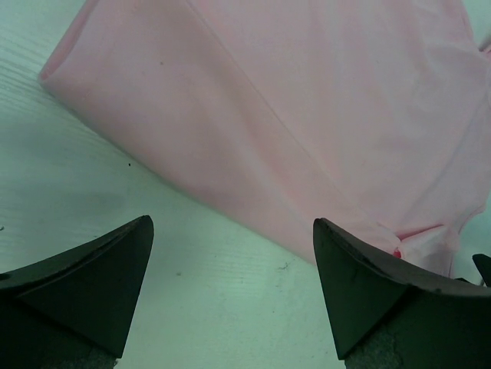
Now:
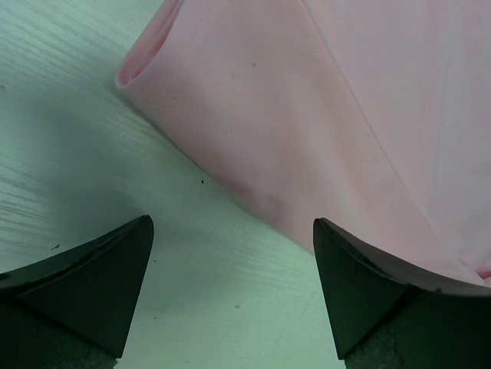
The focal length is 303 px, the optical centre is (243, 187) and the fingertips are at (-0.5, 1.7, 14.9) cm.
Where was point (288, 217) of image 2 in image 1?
[217, 197]
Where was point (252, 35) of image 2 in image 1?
[156, 39]
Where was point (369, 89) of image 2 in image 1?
[268, 80]
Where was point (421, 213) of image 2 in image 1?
[335, 185]
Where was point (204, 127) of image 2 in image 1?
[123, 117]
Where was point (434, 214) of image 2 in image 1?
[347, 185]
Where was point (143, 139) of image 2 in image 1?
[69, 130]
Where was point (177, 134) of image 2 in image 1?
[100, 124]
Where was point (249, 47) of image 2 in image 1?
[155, 48]
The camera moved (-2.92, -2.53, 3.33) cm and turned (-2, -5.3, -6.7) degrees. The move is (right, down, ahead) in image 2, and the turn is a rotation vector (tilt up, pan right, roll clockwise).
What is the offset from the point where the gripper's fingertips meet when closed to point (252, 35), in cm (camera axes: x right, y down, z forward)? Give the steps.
Same point in image 1: (156, 39)
Lens distortion: small
With the camera's turn undone = (156, 39) rotated by (2, 5.3, 6.7) degrees = (203, 21)
Shift in x = 203 - 252 = -49 px
Pixels from centre = 203 - 243 = -40 px
Depth = (focal length * move right - pixels from centre * move ahead) / shift = (303 * (-2.92) - (-40) * 3.33) / (-49) = (-884.76 - (-133.2)) / (-49) = -751.56 / (-49) = 15.3 cm
Right of the camera = (x - centre x) * depth / focal length = (252 - 243) * 15.3 / 303 = 0.5 cm
Down from the camera = (y - centre y) * depth / focal length = (35 - 187) * 15.3 / 303 = -7.7 cm
From the fingertips = (right, down, depth) - fingertips = (0.5, -7.7, 15.3) - (-0.5, 1.7, 14.9) = (1.0, -9.4, 0.4) cm
Between the fingers? no
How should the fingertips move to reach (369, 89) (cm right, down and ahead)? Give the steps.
Same point in image 1: (268, 80)
Lens distortion: small
With the camera's turn undone = (268, 80) rotated by (2, 5.3, 6.7) degrees = (310, 72)
Shift in x = 310 - 369 = -59 px
Pixels from centre = 310 - 243 = 67 px
Depth = (focal length * move right - pixels from centre * move ahead) / shift = (303 * (-2.92) - 67 * 3.33) / (-59) = (-884.76 - 223.11) / (-59) = -1107.87 / (-59) = 18.8 cm
Right of the camera = (x - centre x) * depth / focal length = (369 - 243) * 18.8 / 303 = 7.8 cm
Down from the camera = (y - centre y) * depth / focal length = (89 - 187) * 18.8 / 303 = -6.1 cm
From the fingertips = (right, down, depth) - fingertips = (7.8, -6.1, 18.8) - (-0.5, 1.7, 14.9) = (8.3, -7.8, 3.9) cm
Between the fingers? no
